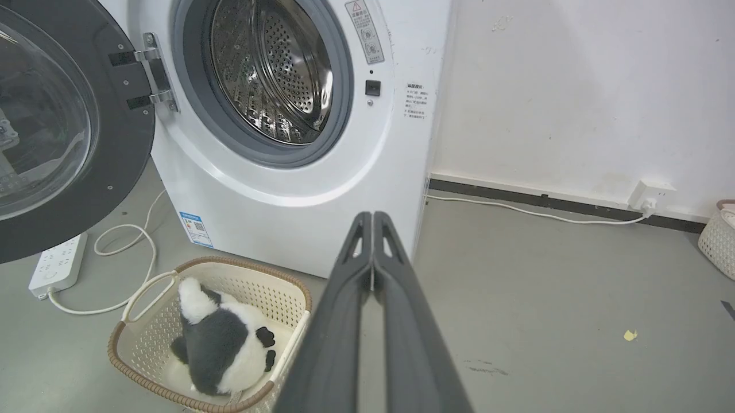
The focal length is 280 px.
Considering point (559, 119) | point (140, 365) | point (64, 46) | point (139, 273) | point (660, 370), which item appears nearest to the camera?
point (64, 46)

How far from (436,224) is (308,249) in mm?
449

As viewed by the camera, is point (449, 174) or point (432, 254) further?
point (449, 174)

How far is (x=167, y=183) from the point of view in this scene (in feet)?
2.14

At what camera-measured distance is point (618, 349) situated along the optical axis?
575 millimetres

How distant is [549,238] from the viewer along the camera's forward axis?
0.86 m

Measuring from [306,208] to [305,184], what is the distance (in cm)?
4.9

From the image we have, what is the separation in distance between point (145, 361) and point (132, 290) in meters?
0.29

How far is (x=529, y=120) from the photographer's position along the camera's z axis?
32.91 inches

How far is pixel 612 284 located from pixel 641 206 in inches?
12.76

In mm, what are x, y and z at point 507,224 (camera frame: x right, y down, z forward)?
(455, 66, 910)

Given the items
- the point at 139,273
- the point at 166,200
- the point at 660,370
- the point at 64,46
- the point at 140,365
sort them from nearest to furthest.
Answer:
the point at 64,46 → the point at 140,365 → the point at 660,370 → the point at 139,273 → the point at 166,200

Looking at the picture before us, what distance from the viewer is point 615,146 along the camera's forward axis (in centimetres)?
80.8

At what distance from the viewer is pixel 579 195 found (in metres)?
0.91

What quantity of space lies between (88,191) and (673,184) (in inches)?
57.47

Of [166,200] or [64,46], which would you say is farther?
[166,200]

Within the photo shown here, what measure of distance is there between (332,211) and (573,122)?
757 millimetres

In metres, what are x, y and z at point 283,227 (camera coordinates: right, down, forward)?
(-0.180, 0.051, 0.617)

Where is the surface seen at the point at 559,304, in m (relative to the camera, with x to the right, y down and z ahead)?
(0.464, 0.242, 0.668)

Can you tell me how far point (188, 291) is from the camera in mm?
510

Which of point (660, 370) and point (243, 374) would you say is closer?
point (243, 374)

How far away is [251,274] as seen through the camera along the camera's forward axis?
0.56 meters

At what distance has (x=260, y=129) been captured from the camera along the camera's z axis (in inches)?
24.32
